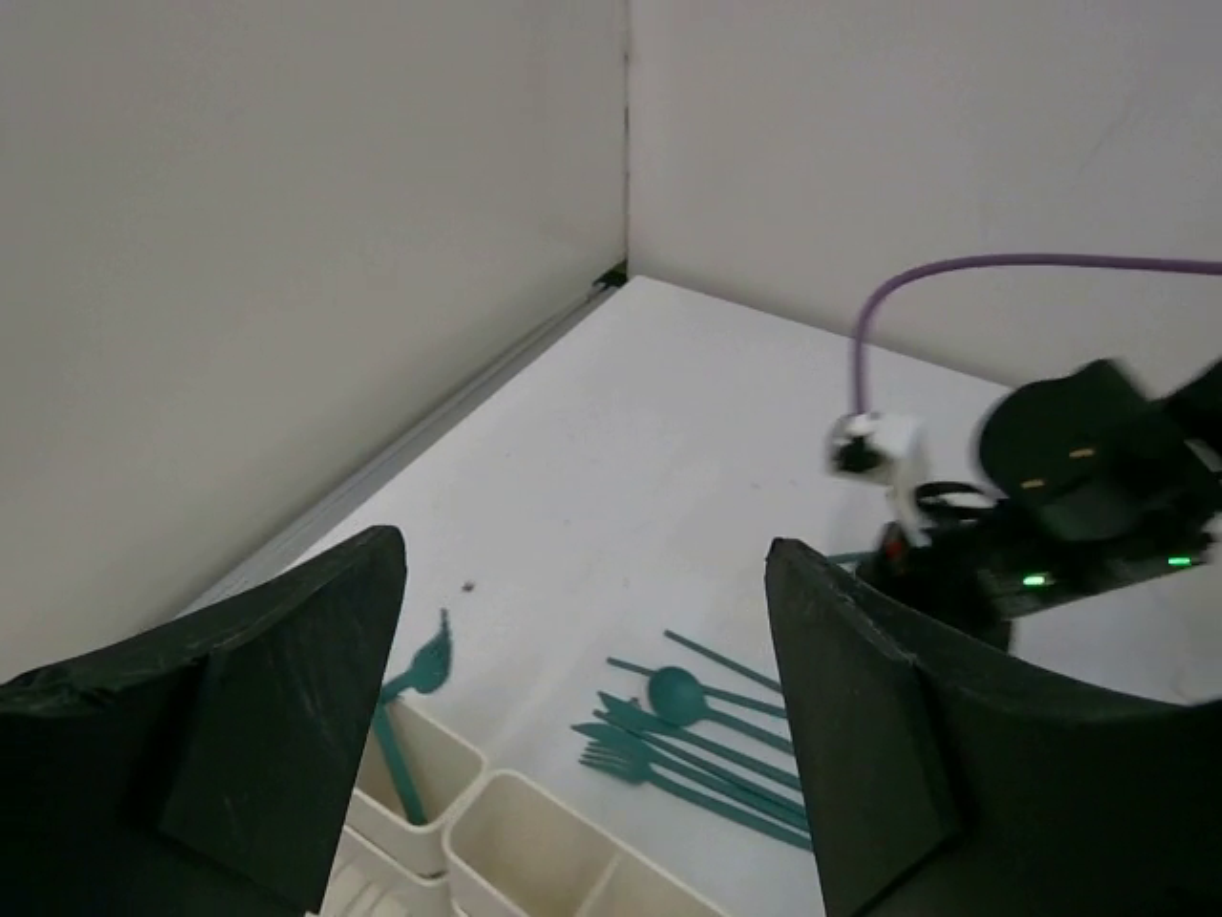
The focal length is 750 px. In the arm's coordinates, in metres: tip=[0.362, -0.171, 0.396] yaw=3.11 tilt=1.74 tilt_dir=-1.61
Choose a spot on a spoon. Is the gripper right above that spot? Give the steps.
Spoon: at (676, 696)
Going straight down, the gripper lands: below the image
Gap right in the image: about 0.044 m
Gap up in the image: about 0.197 m
Image right, in the arm's axes = (cos(yaw), sin(yaw)) = (cos(3.11), sin(3.11)) = (-1.000, 0.032)
Image up, in the arm's axes = (-sin(yaw), cos(yaw)) = (-0.032, -1.000)
Move = gap right * image right + gap up * image up = 0.044 * (-1.000, 0.032) + 0.197 * (-0.032, -1.000) = (-0.050, -0.196) m
Goal = tip + move = (0.362, -0.171) + (-0.050, -0.196) = (0.312, -0.367) m
Length of the move = sqrt((-0.050)^2 + (-0.196)^2) = 0.202 m
Lined up (within 0.02 m)? 0.202 >= 0.02, so no
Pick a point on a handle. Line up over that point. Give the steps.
Handle: at (659, 782)
Going straight down, the gripper lands: below the image
Gap right in the image: about 0.029 m
Gap up in the image: about 0.138 m
Image right, in the arm's axes = (cos(yaw), sin(yaw)) = (cos(3.11), sin(3.11)) = (-1.000, 0.032)
Image up, in the arm's axes = (-sin(yaw), cos(yaw)) = (-0.032, -1.000)
Move = gap right * image right + gap up * image up = 0.029 * (-1.000, 0.032) + 0.138 * (-0.032, -1.000) = (-0.033, -0.137) m
Goal = tip + move = (0.362, -0.171) + (-0.033, -0.137) = (0.329, -0.308) m
Length of the move = sqrt((-0.033)^2 + (-0.137)^2) = 0.141 m
Already lined up (within 0.02 m)? 0.141 >= 0.02, so no
